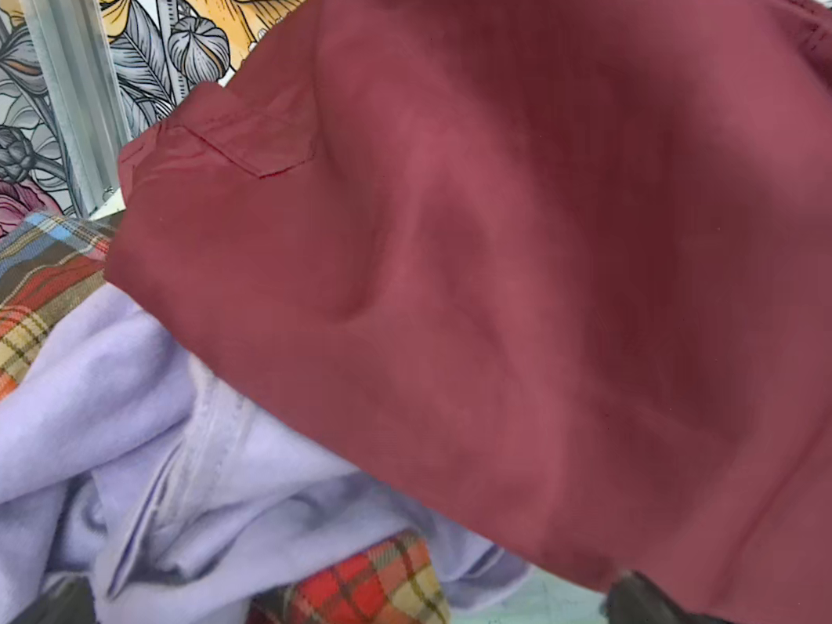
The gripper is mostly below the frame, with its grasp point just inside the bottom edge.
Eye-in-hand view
### By how much, and which way, is the lavender cloth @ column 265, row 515 off to the side of the gripper? Give it in centimeters. Roughly is fine.
2 cm left

### How much more must the gripper move forward for its fingers to be level with the lavender cloth? Give it in centimeters. Roughly is fine.
3 cm

